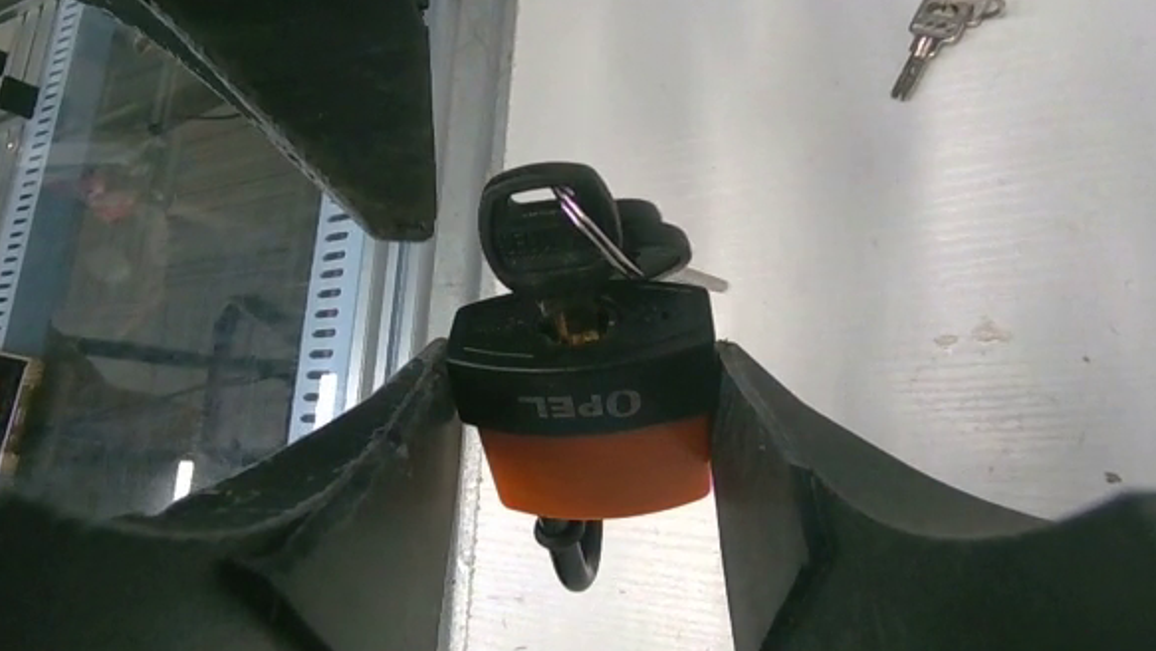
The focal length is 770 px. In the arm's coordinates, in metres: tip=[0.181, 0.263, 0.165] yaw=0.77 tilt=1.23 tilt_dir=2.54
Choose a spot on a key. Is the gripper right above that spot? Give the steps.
Key: at (964, 0)
Going straight down, the gripper lands at: (588, 360)
Error right in the picture ≈ 0.076 m
Error up in the picture ≈ 0.144 m
Picture right, in the arm's axes = (cos(yaw), sin(yaw)) = (cos(0.77), sin(0.77)) = (0.718, 0.696)
Picture up, in the arm's axes = (-sin(yaw), cos(yaw)) = (-0.696, 0.718)
Move = error right * picture right + error up * picture up = 0.076 * (0.718, 0.696) + 0.144 * (-0.696, 0.718) = (-0.046, 0.156) m
Target = tip + move = (0.181, 0.263) + (-0.046, 0.156) = (0.135, 0.419) m
Length of the move = sqrt((-0.046)^2 + 0.156^2) = 0.163 m
Lined up (within 0.02 m)? 0.163 >= 0.02, so no
